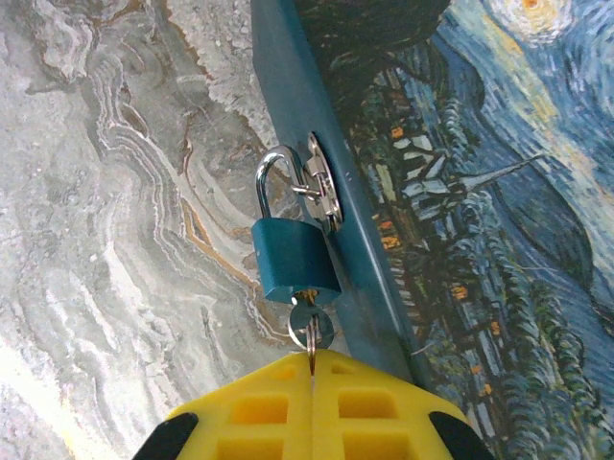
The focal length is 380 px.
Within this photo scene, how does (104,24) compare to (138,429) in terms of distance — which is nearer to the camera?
(138,429)

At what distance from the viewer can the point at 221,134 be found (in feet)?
0.507

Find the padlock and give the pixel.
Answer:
(295,259)

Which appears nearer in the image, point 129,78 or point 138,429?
point 138,429

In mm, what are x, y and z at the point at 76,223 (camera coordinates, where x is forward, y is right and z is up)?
(141, -88, 3)

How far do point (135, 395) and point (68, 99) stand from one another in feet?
0.389

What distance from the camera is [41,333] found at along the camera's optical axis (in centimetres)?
13.2

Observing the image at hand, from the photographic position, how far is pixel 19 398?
0.420 feet

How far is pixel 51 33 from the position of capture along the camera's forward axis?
15.4 cm

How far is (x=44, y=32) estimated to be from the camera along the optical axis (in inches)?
6.05

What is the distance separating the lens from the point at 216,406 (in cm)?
6.7

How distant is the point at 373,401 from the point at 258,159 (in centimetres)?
10.8

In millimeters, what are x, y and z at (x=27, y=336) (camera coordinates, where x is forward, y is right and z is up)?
(132, -100, -38)

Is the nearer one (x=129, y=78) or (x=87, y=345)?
(x=87, y=345)

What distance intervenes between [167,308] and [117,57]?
0.106 meters

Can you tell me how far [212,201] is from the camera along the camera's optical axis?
0.488ft

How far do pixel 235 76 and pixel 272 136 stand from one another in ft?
0.104

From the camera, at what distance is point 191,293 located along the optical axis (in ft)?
0.463

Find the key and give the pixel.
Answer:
(311, 329)
